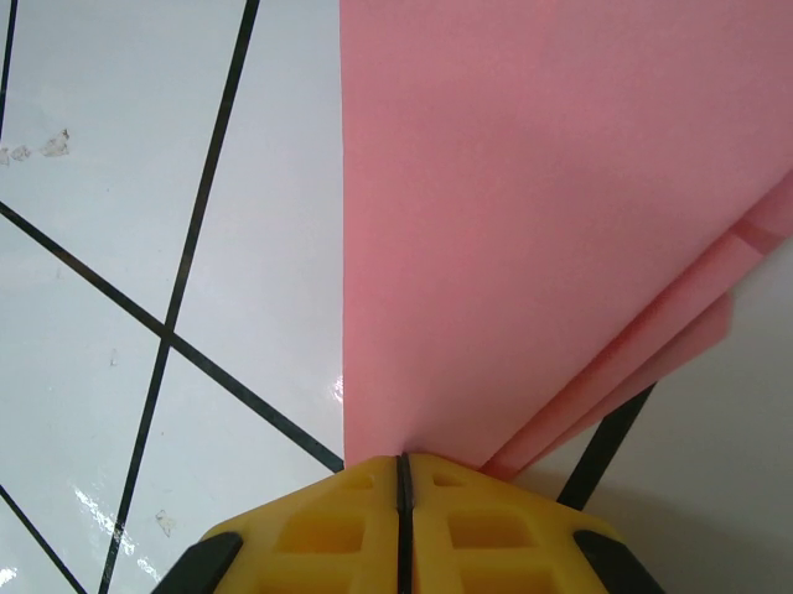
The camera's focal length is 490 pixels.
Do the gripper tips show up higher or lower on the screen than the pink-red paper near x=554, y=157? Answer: lower
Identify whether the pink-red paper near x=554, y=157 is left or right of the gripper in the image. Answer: right
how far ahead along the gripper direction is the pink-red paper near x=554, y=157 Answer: 0.3 inches
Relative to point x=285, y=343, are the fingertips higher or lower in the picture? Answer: lower
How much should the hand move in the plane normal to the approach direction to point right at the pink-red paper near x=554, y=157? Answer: right by 0.8 inches, then up by 2.3 inches
